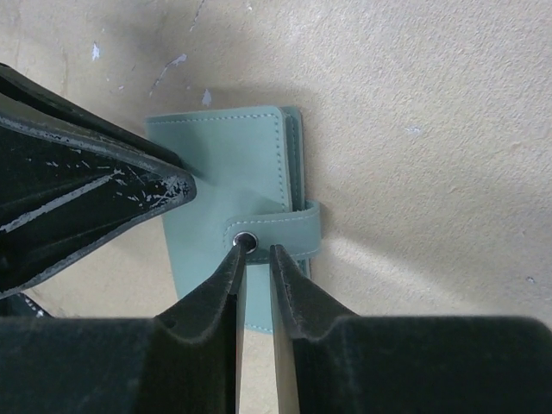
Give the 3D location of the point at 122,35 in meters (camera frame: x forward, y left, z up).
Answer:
(0.182, 0.076, 0.084)

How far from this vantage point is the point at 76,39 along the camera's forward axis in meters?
0.20

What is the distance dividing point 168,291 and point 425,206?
0.16 m

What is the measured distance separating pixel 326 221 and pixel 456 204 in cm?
5.3

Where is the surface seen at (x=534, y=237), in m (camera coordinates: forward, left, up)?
(0.138, -0.093, -0.011)

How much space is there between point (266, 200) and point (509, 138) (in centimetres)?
9.0

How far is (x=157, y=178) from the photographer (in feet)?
0.47

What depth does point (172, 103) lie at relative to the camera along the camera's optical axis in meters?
0.18

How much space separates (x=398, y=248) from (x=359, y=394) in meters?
0.14

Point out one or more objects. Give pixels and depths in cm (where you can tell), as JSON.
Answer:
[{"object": "strap", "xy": [294, 226], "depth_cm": 15.2}, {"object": "snap button", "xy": [244, 242]}, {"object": "card holder", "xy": [225, 165], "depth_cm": 16.0}]

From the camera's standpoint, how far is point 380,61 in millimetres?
139

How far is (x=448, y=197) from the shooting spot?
0.14 metres

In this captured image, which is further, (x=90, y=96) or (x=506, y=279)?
(x=90, y=96)

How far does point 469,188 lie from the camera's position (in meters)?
0.14

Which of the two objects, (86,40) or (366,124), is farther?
(86,40)

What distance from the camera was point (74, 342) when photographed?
3.2 centimetres

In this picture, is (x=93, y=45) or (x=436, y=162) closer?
(x=436, y=162)

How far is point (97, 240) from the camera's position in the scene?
0.14m
